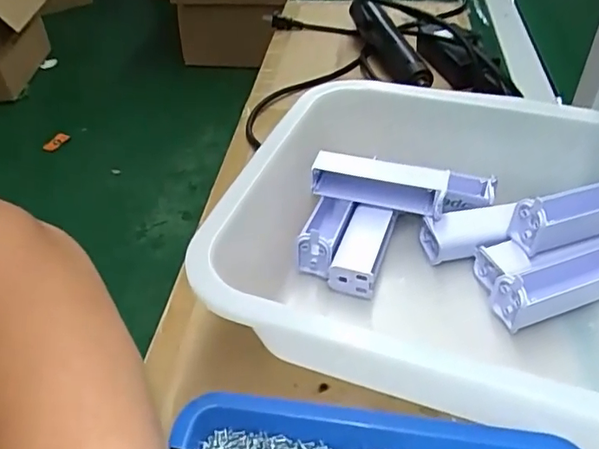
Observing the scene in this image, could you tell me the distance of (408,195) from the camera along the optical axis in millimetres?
417

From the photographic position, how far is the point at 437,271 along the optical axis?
419 mm

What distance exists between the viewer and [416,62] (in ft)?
2.019

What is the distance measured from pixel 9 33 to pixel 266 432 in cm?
217.1

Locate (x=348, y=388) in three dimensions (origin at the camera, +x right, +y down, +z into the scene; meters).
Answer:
(0.030, 0.102, 0.347)

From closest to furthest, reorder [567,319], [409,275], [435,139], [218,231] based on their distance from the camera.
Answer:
[218,231]
[567,319]
[409,275]
[435,139]

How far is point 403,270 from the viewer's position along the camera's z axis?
0.418m

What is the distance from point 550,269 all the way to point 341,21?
498 millimetres

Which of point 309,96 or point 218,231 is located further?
point 309,96

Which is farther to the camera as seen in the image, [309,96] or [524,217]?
[309,96]

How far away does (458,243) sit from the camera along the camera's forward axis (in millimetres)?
410

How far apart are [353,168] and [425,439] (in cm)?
21.6

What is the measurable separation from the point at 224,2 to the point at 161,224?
37.65 inches

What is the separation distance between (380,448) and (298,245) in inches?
5.91

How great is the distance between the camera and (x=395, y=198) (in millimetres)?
420

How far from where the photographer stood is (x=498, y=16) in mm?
807

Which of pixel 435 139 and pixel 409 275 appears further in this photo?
pixel 435 139

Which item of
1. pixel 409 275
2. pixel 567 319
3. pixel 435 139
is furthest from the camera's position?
pixel 435 139

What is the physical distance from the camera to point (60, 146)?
1944 millimetres

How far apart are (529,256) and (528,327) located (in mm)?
49

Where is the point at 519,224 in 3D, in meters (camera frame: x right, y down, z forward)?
(0.155, 0.000, 0.393)

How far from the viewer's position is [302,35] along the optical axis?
0.755 meters

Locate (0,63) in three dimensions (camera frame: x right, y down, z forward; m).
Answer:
(-1.067, -0.574, 1.963)
